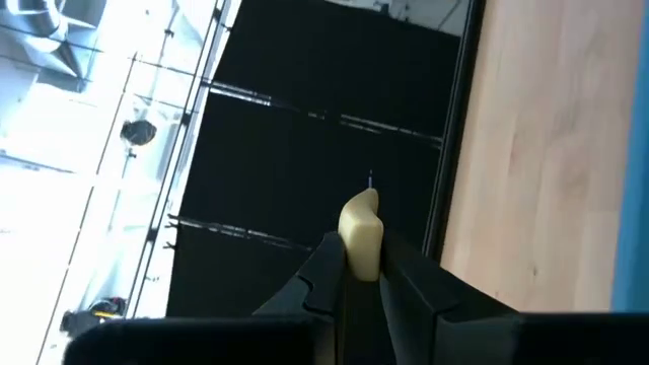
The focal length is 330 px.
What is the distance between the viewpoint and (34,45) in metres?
2.02

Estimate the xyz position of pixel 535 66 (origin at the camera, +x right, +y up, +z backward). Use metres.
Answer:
(0.212, 0.122, -0.330)

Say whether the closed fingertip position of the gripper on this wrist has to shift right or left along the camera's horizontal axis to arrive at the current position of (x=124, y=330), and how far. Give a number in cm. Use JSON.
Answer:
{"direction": "left", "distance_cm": 3.2}

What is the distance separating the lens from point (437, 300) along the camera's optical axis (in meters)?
0.06

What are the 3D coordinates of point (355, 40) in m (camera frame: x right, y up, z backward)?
(0.197, 1.019, -2.279)

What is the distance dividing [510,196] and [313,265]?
0.30 metres

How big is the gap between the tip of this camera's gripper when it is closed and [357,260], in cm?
1.5

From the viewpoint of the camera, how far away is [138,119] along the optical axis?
2.80 metres

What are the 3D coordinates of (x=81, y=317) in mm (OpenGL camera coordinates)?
(-2126, -1139, -2810)

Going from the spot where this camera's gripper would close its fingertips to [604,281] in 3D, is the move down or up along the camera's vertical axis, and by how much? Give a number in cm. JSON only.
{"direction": "down", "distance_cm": 4.1}

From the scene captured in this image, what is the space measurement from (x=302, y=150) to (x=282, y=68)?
1.841 ft

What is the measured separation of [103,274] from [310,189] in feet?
6.91

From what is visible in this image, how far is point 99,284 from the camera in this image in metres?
2.82

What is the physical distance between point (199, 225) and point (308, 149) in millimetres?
839

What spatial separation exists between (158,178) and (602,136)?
311.3 centimetres

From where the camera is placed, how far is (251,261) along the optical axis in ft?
6.99

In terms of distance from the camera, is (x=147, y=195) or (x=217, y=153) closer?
(x=217, y=153)

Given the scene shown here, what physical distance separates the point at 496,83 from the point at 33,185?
3.00m

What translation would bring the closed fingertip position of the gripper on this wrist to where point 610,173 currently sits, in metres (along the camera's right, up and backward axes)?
(0.181, 0.027, -0.109)

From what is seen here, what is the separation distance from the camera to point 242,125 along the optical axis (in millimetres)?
2054

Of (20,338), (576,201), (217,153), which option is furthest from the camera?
(20,338)

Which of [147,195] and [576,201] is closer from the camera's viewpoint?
[576,201]

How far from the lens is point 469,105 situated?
461mm

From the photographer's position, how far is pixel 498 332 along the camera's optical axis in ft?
0.14

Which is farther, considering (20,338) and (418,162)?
(20,338)

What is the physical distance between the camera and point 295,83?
2149 mm

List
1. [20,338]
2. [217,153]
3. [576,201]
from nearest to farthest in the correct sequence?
1. [576,201]
2. [217,153]
3. [20,338]
